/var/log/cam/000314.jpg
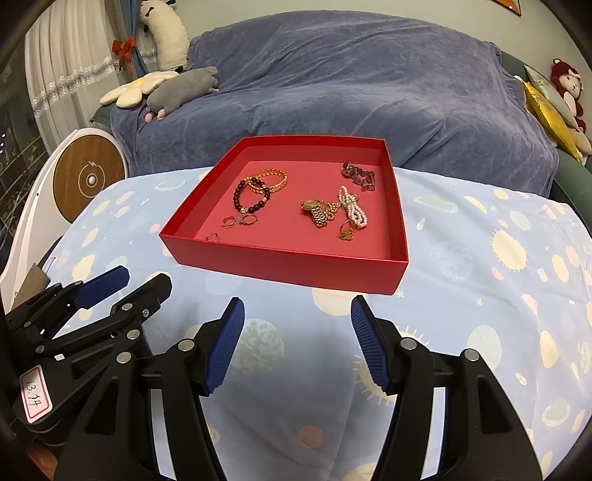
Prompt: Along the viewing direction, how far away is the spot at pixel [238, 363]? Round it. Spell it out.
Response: Seventeen centimetres.

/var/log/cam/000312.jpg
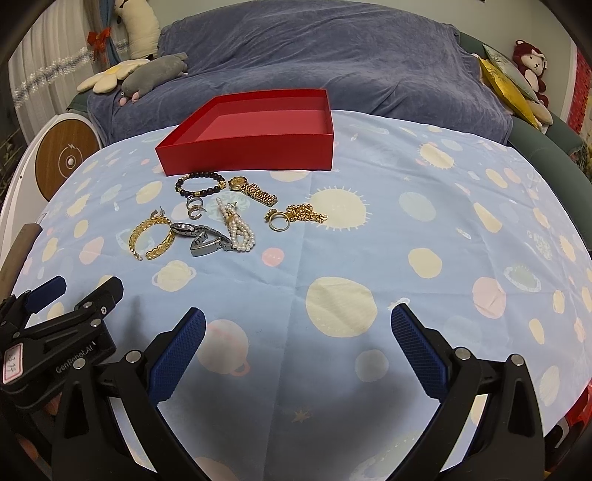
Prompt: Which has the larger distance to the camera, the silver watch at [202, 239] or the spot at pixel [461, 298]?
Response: The silver watch at [202, 239].

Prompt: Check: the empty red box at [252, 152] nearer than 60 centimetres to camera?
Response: Yes.

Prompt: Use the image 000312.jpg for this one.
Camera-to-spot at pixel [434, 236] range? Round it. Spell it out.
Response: Twenty centimetres.

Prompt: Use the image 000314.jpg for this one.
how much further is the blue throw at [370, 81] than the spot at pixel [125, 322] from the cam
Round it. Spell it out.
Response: Seventy-four centimetres.

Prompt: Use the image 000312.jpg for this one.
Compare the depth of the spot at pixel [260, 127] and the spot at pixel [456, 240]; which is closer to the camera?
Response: The spot at pixel [456, 240].

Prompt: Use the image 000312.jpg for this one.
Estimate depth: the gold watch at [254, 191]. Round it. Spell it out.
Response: Twenty-five centimetres.

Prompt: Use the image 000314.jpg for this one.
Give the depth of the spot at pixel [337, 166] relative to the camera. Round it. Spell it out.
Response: Thirty-five centimetres.

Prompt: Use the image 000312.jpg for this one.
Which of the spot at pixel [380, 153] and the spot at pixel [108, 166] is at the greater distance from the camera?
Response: The spot at pixel [108, 166].

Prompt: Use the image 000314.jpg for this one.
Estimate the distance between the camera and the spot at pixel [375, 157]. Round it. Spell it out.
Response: Thirty-three centimetres.

